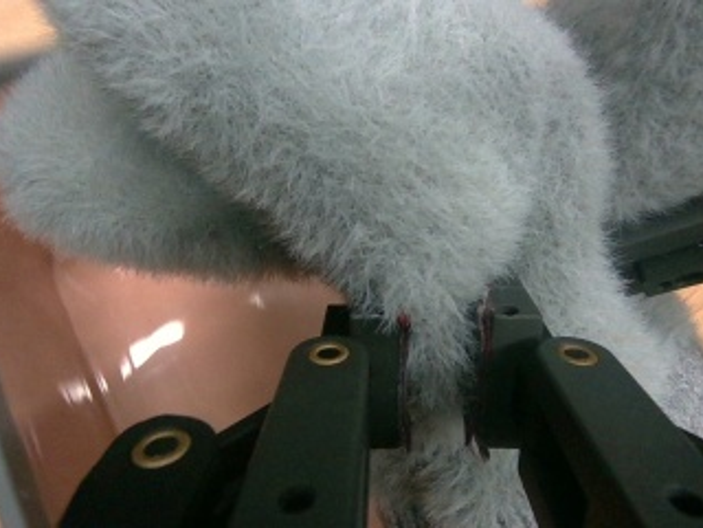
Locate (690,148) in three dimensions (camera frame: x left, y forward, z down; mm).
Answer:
(-78, 105, -27)

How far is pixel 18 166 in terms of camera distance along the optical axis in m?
0.089

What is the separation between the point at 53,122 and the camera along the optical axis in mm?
88

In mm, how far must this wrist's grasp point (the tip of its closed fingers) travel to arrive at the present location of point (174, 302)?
146

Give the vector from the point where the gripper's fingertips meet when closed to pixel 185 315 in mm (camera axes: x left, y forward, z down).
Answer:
(91, 107, 16)

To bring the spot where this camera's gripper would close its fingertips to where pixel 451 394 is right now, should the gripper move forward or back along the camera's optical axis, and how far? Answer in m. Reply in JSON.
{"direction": "back", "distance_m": 0.029}

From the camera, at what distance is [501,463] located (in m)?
0.089

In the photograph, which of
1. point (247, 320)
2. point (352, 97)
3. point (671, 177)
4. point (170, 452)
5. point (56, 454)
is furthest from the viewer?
point (247, 320)

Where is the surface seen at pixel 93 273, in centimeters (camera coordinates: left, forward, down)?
(11.6, 22.2, 0.4)

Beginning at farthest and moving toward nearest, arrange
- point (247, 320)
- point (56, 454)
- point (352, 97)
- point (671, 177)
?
point (247, 320) > point (56, 454) > point (671, 177) > point (352, 97)

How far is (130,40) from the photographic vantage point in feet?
0.243

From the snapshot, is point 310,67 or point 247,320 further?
point 247,320

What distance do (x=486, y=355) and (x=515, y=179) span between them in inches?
1.27

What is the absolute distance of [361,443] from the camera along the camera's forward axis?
0.181ft

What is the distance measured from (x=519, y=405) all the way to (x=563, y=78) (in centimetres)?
5.9

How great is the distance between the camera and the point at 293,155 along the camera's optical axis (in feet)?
0.256

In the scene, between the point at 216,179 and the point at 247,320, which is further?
the point at 247,320

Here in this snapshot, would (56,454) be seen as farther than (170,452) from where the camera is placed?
Yes

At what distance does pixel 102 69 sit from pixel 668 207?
117mm

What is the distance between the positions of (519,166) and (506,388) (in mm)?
40

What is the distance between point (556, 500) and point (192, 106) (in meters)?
0.078

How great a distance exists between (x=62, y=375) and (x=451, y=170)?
0.596 ft

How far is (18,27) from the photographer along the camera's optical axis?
0.285 metres

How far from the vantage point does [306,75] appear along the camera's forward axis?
0.077 meters

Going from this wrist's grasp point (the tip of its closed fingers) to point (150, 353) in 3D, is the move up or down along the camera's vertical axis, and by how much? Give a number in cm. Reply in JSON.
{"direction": "down", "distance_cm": 3.1}

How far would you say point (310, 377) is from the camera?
0.221ft

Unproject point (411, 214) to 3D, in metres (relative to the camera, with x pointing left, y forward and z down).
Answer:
(-0.010, 0.080, -0.008)
